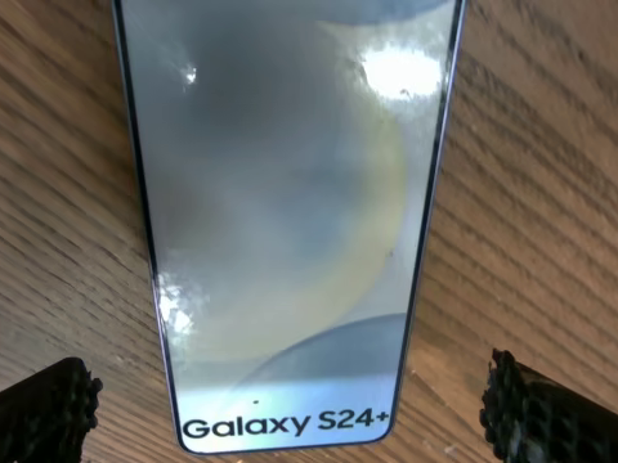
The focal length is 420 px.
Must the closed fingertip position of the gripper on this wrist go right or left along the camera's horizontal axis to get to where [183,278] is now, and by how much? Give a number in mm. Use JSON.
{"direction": "left", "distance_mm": 30}

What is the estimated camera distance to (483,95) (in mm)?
113

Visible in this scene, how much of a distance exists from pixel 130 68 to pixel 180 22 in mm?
15

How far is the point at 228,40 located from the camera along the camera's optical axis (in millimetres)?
90

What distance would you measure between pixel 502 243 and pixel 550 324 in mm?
42

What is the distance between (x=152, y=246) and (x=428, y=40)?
8.4cm

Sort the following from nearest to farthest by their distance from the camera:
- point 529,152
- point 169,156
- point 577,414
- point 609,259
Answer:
1. point 577,414
2. point 169,156
3. point 529,152
4. point 609,259

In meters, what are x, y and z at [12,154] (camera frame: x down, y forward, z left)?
(-0.019, 0.101, 0.074)

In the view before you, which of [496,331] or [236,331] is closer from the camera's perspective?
[236,331]

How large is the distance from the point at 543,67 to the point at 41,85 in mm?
127

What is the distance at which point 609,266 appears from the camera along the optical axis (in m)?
0.143

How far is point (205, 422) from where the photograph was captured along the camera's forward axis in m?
0.136

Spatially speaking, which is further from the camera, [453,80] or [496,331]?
[496,331]

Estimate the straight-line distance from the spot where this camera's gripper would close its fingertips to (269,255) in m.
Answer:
0.034

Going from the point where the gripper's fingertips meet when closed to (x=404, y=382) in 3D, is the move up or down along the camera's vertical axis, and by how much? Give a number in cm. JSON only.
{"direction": "down", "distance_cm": 2.1}

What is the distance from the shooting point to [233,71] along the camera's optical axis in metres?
0.093

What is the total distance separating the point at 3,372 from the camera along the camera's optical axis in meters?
0.126

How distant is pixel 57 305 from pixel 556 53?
155 mm

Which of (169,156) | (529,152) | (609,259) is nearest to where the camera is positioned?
(169,156)

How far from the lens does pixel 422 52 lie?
0.317ft

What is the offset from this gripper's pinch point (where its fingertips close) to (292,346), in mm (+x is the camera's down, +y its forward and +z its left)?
(1, 32, 0)

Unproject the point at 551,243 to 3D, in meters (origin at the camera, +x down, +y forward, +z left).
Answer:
(0.004, 0.136, -0.078)

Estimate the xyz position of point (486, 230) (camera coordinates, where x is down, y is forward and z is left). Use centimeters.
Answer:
(0.0, 13.0, -5.4)

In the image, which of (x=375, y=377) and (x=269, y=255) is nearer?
(x=269, y=255)

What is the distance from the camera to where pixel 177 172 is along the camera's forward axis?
0.101m

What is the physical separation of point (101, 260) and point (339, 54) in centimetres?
8.4

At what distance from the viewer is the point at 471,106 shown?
0.114 m
